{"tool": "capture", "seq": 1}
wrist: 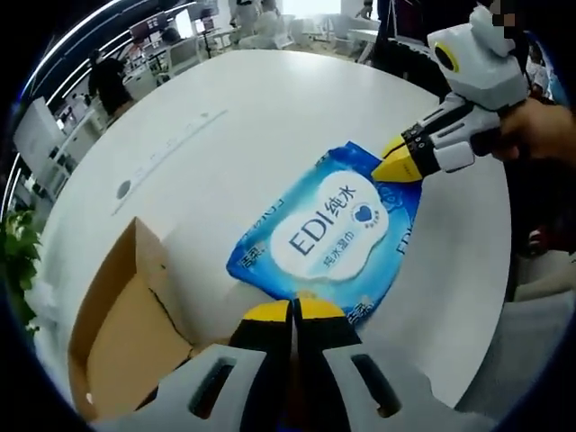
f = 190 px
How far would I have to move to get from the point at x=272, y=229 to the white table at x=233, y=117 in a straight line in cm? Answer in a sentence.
The Euclidean distance from the point at x=272, y=229 to the white table at x=233, y=117 measures 25.4 cm.
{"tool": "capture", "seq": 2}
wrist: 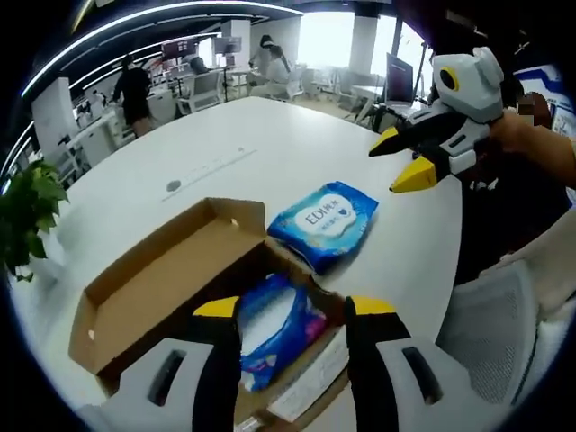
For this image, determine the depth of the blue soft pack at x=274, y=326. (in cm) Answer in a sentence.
Relative to the camera, the blue soft pack at x=274, y=326 sits at a depth of 16.7 cm.
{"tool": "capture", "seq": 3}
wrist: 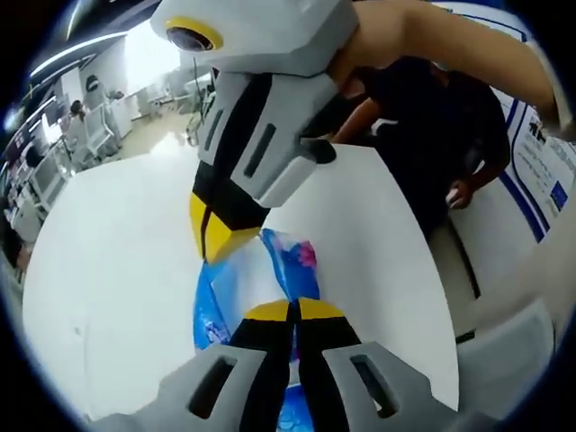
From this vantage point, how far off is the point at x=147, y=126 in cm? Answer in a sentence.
From where the picture was taken, the point at x=147, y=126 is about 254.0 cm away.
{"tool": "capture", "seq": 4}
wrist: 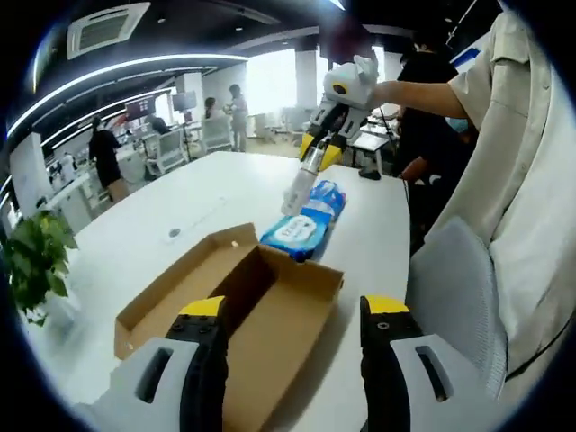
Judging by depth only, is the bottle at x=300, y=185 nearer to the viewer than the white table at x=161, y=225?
yes
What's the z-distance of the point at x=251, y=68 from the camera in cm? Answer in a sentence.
Seen from the camera, the point at x=251, y=68 lies at a depth of 428.5 cm.
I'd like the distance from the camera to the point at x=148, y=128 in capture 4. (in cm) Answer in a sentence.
The distance between the lens and the point at x=148, y=128 in capture 4 is 226.4 cm.
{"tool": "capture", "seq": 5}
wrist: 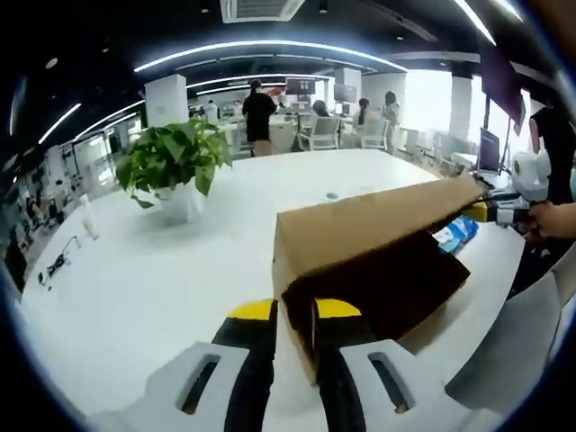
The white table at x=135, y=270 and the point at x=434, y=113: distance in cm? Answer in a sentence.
From the white table at x=135, y=270 to the point at x=434, y=113 it is 577.8 cm.
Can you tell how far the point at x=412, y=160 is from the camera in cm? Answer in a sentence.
From where the picture was taken, the point at x=412, y=160 is about 377.2 cm away.
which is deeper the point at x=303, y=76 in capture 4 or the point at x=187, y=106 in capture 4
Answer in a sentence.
Between the point at x=303, y=76 in capture 4 and the point at x=187, y=106 in capture 4, the object deeper in the scene is the point at x=303, y=76 in capture 4.
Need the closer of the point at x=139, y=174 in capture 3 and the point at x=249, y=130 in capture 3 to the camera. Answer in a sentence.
Between the point at x=249, y=130 in capture 3 and the point at x=139, y=174 in capture 3, the nearer to the camera turns out to be the point at x=249, y=130 in capture 3.
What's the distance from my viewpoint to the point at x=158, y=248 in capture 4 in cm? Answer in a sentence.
The point at x=158, y=248 in capture 4 appears at a camera distance of 42.3 cm.
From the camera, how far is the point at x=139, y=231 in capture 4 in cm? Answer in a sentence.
From the lens, the point at x=139, y=231 in capture 4 is about 48.0 cm away.
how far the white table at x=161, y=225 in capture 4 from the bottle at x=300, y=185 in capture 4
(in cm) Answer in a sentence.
Going straight from the white table at x=161, y=225 in capture 4 to the bottle at x=300, y=185 in capture 4 covers 49.5 cm.
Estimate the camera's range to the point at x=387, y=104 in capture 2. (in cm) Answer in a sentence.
Relative to the camera, the point at x=387, y=104 in capture 2 sits at a depth of 63.8 cm.
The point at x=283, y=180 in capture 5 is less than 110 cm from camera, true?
yes
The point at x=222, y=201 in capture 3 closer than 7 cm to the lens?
no
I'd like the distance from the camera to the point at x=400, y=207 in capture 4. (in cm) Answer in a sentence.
The point at x=400, y=207 in capture 4 lies at roughly 56.7 cm from the camera.
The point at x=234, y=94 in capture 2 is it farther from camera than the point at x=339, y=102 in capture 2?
yes
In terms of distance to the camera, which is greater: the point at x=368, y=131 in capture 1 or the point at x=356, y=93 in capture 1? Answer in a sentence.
Measured from the camera, the farther of the point at x=368, y=131 in capture 1 and the point at x=356, y=93 in capture 1 is the point at x=356, y=93 in capture 1.
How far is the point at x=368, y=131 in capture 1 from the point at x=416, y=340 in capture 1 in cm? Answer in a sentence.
The direct distance between the point at x=368, y=131 in capture 1 and the point at x=416, y=340 in capture 1 works out to 28.2 cm.
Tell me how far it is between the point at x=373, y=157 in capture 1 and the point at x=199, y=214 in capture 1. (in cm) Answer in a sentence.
Taking depth into account, the point at x=373, y=157 in capture 1 and the point at x=199, y=214 in capture 1 are 20.3 cm apart.
